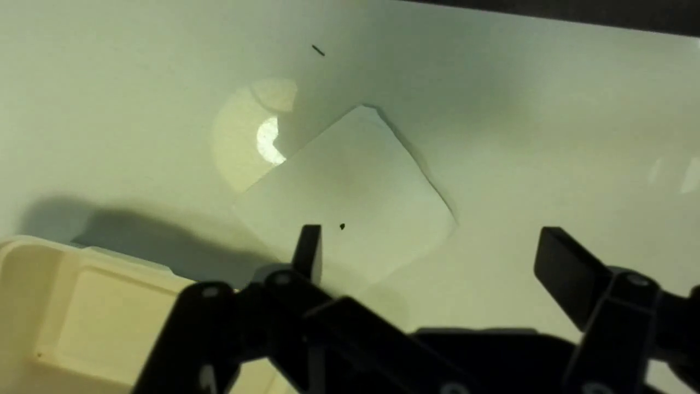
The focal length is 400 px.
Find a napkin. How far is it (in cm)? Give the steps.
Location: (350, 185)
Endpoints: (300, 151), (389, 273)
Span in the image = √((389 - 300)² + (273 - 151)²) = 151 px
Physical span ≈ 11.7 cm
Depth = focal length · physical span / span in the image = 400 · 11.7 / 151 = 31.0 cm
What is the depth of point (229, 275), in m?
0.301
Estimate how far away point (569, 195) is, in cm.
30.7
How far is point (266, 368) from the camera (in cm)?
32.4
